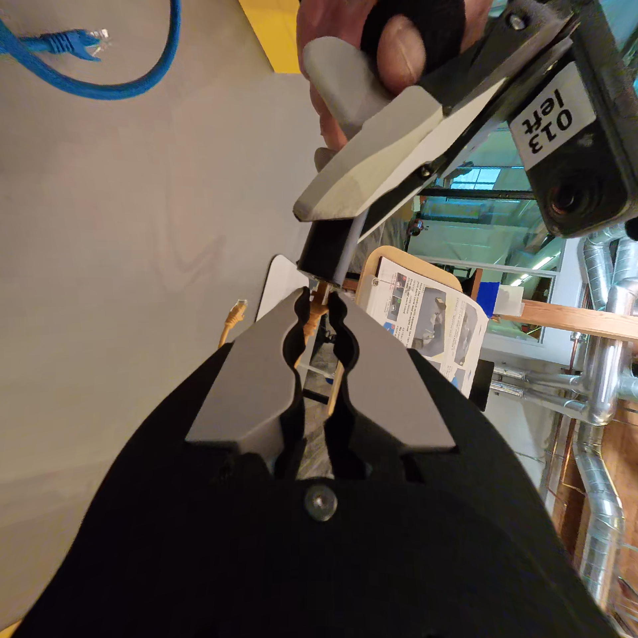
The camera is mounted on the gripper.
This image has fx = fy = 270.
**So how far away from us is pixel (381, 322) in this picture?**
Maybe 0.452 m.

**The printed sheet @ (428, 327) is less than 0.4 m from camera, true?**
No.

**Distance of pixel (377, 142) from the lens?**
0.086 m.

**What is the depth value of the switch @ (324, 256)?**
Depth: 0.112 m.

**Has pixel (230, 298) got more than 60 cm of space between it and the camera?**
No.

